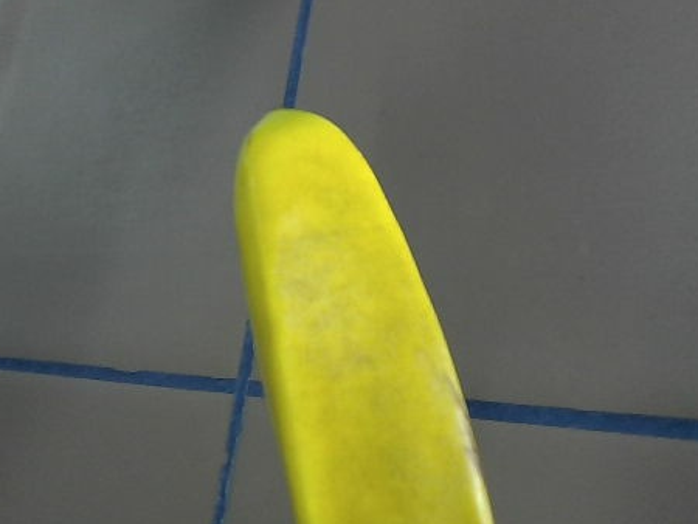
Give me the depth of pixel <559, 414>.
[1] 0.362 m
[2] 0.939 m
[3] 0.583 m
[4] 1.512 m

[1]

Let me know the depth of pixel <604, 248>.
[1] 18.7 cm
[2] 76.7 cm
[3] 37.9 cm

[3]

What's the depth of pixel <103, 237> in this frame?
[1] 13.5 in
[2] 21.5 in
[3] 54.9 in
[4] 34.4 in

[2]

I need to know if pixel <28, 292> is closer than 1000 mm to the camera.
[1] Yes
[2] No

[1]

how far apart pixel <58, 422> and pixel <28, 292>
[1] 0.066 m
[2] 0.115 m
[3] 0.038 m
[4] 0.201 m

[2]

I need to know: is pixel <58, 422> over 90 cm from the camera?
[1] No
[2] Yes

[1]

